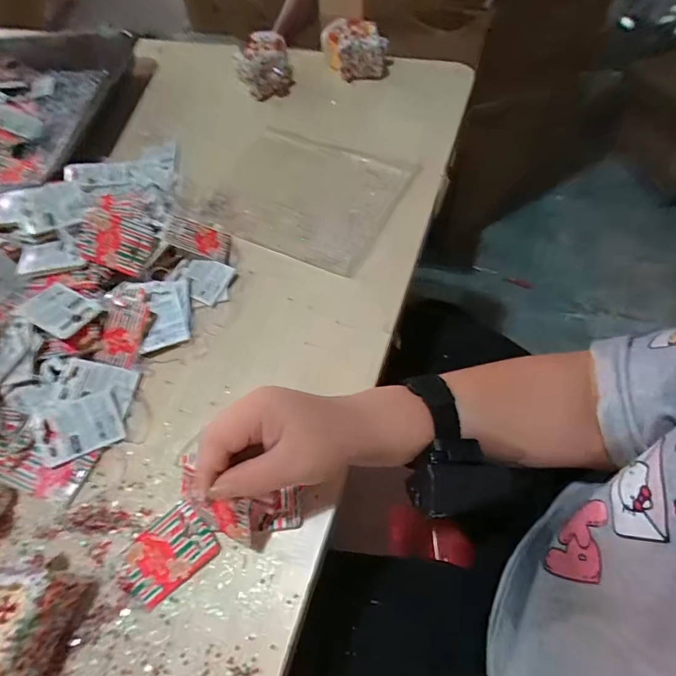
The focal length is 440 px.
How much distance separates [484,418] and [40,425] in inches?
13.74

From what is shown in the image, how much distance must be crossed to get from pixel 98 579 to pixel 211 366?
0.570 ft

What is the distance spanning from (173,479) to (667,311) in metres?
1.298

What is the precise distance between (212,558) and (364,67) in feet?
1.859

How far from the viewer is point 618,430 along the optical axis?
291mm

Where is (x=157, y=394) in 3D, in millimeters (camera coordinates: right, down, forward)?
(-156, 49, 378)

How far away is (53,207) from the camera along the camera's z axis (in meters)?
0.435

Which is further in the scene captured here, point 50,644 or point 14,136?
point 14,136

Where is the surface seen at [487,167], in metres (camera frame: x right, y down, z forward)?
(0.458, -0.522, 1.339)

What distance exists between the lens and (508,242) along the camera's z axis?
1193 mm

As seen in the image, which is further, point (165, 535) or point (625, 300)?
point (625, 300)

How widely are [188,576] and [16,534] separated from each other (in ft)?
0.473

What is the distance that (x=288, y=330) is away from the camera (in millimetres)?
397

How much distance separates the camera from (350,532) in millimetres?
542

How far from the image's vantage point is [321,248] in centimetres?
44.3

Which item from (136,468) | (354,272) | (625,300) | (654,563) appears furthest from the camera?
(625,300)

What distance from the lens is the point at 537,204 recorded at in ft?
4.366

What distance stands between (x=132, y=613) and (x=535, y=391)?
0.327m

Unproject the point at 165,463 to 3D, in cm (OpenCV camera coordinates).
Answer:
(-13.5, 9.9, 34.5)

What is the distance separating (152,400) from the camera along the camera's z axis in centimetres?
37.6

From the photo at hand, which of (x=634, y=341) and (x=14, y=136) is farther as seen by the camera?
(x=14, y=136)

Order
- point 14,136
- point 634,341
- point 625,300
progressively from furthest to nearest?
point 625,300 > point 14,136 > point 634,341

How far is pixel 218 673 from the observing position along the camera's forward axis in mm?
273
